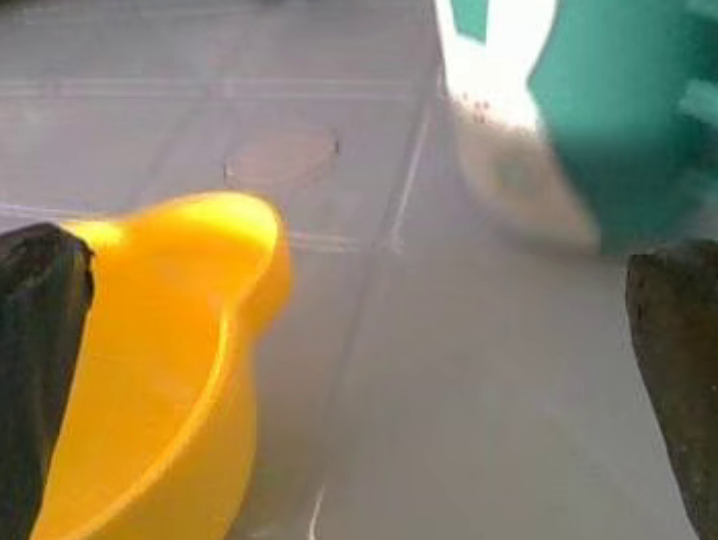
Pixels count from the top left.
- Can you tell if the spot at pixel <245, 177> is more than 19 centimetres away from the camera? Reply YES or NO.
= YES
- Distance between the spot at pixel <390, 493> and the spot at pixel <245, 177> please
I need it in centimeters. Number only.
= 16.3
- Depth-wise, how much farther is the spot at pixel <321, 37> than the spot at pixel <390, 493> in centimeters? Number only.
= 22.6
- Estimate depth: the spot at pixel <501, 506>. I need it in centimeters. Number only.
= 19.2
